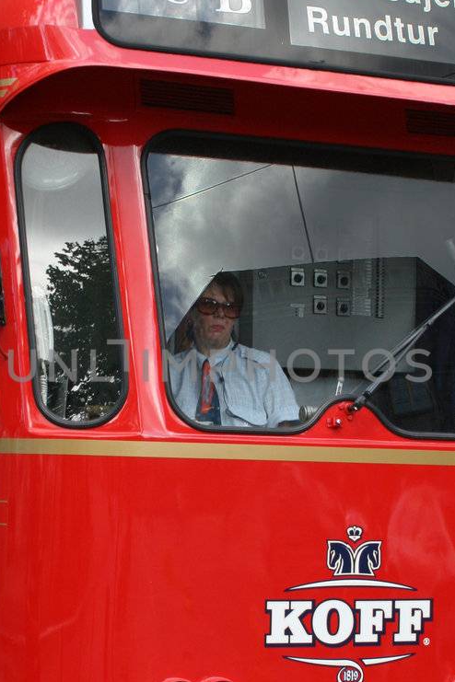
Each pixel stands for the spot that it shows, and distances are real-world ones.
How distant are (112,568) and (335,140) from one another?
5.02 ft

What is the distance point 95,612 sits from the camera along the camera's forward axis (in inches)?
201

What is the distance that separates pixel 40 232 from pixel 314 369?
3.02ft

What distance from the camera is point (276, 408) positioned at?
541cm

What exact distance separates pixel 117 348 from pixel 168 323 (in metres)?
0.17

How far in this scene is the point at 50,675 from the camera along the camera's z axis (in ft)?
16.7

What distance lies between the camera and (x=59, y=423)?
5256 millimetres

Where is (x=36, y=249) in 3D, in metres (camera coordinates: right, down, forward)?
(-0.57, -0.27, 5.40)

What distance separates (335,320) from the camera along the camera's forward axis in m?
5.52

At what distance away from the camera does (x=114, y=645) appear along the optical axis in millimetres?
5106

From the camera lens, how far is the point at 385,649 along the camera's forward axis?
537 cm

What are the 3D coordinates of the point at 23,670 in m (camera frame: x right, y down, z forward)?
(-0.58, 0.93, 5.11)

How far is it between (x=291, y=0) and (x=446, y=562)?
5.94 ft

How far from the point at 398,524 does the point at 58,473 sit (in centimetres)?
105

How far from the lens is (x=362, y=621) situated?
5.36 meters

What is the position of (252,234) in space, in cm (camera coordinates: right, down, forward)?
(8, -32, 549)

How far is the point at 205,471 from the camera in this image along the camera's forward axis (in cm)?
525

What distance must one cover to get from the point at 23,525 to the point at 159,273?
843 mm
